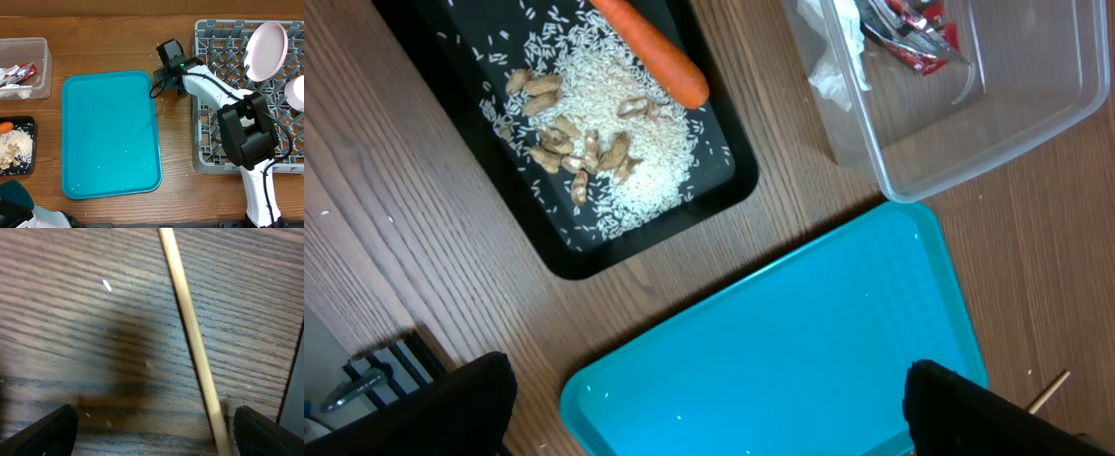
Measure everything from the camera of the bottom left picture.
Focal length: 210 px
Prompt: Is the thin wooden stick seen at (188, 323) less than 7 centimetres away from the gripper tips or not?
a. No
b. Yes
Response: b

